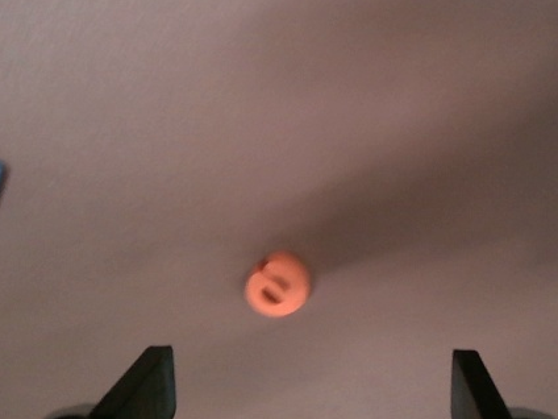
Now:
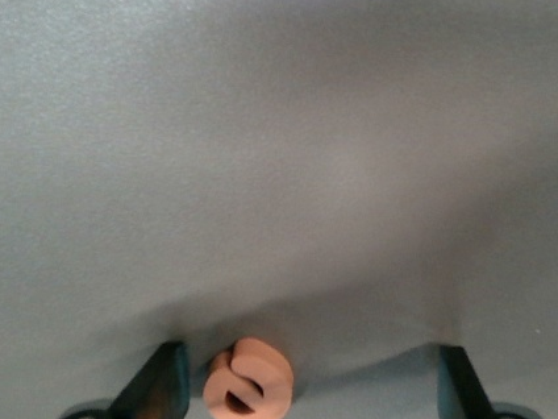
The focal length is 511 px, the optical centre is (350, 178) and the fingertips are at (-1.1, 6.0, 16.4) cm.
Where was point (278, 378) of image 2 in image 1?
[299, 279]
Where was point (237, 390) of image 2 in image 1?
[269, 288]
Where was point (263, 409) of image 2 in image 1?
[288, 300]
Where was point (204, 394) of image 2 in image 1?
[246, 291]
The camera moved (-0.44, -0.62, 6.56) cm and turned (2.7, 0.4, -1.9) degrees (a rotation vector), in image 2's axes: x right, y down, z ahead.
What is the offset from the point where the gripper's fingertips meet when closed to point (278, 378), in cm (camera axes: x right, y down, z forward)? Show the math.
In image 1: (299, 279)
Lens distortion: small
Corrected for the turn = (299, 279) rotated by (-2.7, -0.4, 1.9) degrees = (291, 303)
Shift in y = 303 - 378 = -75 px
Pixels from centre = 303 - 178 = 125 px
Depth = (focal length × move down - pixels from centre × move ahead) / shift = (511 × (-0.62) - 125 × 6.56) / (-75) = (-316.82 - 820) / (-75) = -1136.82 / (-75) = 15.2 cm
Right of the camera = (x - centre x) × depth / focal length = (278 - 350) × 15.2 / 511 = -2.1 cm
Down from the camera = (y - centre y) × depth / focal length = (378 - 178) × 15.2 / 511 = 5.9 cm
From the fingertips = (right, down, depth) - fingertips = (-2.1, 5.9, 15.2) - (-1.1, 6.0, 16.4) = (-1.0, -0.1, -1.2) cm
Between the fingers? yes
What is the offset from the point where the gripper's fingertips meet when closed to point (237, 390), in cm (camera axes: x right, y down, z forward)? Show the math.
In image 1: (269, 288)
Lens distortion: small
Corrected for the turn = (269, 288) rotated by (-2.7, -0.4, 1.9) degrees = (260, 311)
Shift in y = 311 - 390 = -79 px
Pixels from centre = 311 - 178 = 133 px
Depth = (focal length × move down - pixels from centre × move ahead) / shift = (511 × (-0.62) - 133 × 6.56) / (-79) = (-316.82 - 872.48) / (-79) = -1189.3 / (-79) = 15.1 cm
Right of the camera = (x - centre x) × depth / focal length = (237 - 350) × 15.1 / 511 = -3.3 cm
Down from the camera = (y - centre y) × depth / focal length = (390 - 178) × 15.1 / 511 = 6.3 cm
From the fingertips = (right, down, depth) - fingertips = (-3.3, 6.3, 15.1) - (-1.1, 6.0, 16.4) = (-2.2, 0.3, -1.3) cm
Between the fingers? maybe
